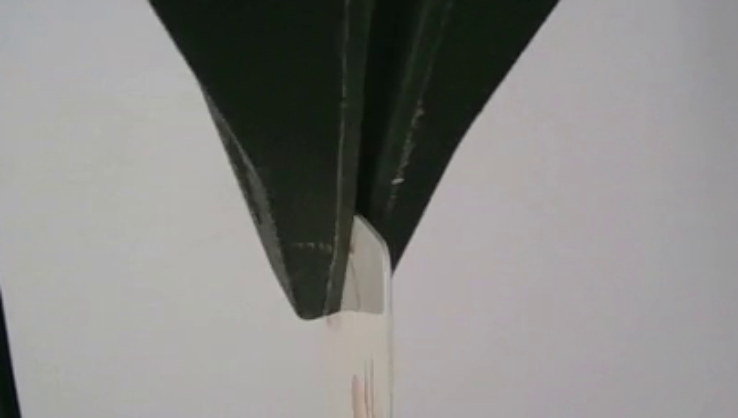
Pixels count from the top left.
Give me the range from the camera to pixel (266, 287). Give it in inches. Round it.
22 in.
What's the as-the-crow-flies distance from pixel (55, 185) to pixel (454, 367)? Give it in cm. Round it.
32 cm.
